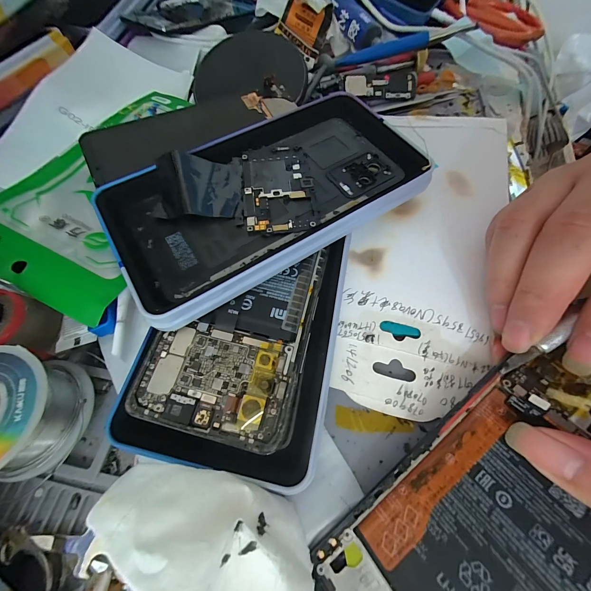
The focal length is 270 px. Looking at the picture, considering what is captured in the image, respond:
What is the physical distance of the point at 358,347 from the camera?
148 millimetres

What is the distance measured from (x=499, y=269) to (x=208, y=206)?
158 millimetres

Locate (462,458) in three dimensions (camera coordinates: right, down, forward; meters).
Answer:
(0.071, 0.069, 0.113)

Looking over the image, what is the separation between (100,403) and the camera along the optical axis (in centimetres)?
14.7

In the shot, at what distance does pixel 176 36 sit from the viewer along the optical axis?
0.246m

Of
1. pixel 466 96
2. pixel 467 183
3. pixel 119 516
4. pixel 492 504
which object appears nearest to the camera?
pixel 119 516

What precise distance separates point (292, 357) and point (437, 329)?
83 mm

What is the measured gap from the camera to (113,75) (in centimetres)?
22.0

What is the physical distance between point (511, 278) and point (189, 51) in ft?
1.052

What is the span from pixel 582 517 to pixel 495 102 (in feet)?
1.076

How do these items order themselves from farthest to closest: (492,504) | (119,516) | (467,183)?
1. (467,183)
2. (492,504)
3. (119,516)

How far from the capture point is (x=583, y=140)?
0.704 m

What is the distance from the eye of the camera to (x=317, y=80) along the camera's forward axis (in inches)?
9.46

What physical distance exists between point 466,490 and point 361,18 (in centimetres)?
37.2

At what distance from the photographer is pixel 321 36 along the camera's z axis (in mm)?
262

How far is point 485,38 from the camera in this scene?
26.2cm

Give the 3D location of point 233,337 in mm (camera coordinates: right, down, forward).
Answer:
(-32, 21, 136)

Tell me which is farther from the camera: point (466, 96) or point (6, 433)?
point (466, 96)

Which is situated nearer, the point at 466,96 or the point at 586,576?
the point at 586,576

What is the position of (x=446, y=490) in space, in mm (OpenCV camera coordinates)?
(62, 80, 109)

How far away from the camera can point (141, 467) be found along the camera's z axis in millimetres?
97

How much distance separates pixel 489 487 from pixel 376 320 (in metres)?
0.084

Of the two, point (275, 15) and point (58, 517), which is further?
point (275, 15)
